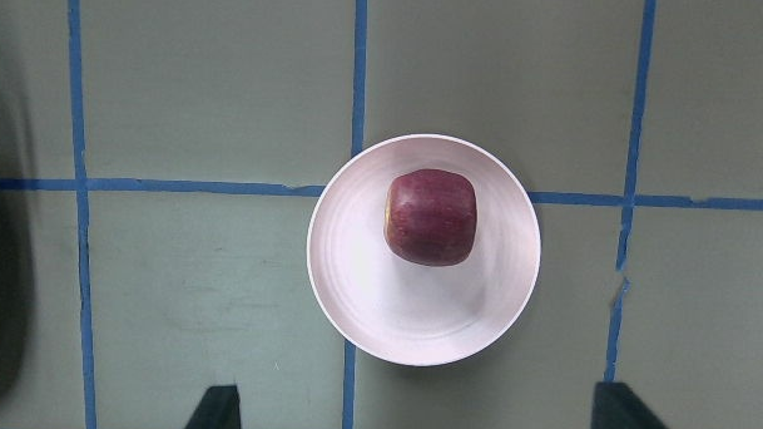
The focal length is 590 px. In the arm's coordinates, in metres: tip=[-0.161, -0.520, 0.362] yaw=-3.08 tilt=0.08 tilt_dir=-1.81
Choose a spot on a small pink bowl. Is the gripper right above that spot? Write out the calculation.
Small pink bowl: at (414, 315)
Spot straight below the gripper: (385, 247)
Gap right in the image ≈ 0.024 m
Gap up in the image ≈ -0.062 m
Image right, in the arm's axes = (cos(yaw), sin(yaw)) = (cos(-3.08), sin(-3.08)) = (-0.998, -0.062)
Image up, in the arm's axes = (-sin(yaw), cos(yaw)) = (0.062, -0.998)
Move = gap right × image right + gap up × image up = 0.024 × (-0.998, -0.062) + (-0.062) × (0.062, -0.998) = (-0.028, 0.060) m
Goal = tip + move = (-0.161, -0.520) + (-0.028, 0.060) = (-0.189, -0.460) m
Length of the move = √((-0.028)² + 0.060²) = 0.066 m
Lined up (within 0.02 m)? 0.066 ≥ 0.02, so no
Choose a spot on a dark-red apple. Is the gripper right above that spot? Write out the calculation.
Dark-red apple: at (430, 212)
Spot straight below the gripper: (385, 247)
Gap right in the image ≈ 0.031 m
Gap up in the image ≈ 0.034 m
Image right, in the arm's axes = (cos(yaw), sin(yaw)) = (cos(-3.08), sin(-3.08)) = (-0.998, -0.062)
Image up, in the arm's axes = (-sin(yaw), cos(yaw)) = (0.062, -0.998)
Move = gap right × image right + gap up × image up = 0.031 × (-0.998, -0.062) + 0.034 × (0.062, -0.998) = (-0.029, -0.036) m
Goal = tip + move = (-0.161, -0.520) + (-0.029, -0.036) = (-0.190, -0.556) m
Length of the move = √((-0.029)² + (-0.036)²) = 0.046 m
Lined up (within 0.02 m)? 0.046 ≥ 0.02, so no
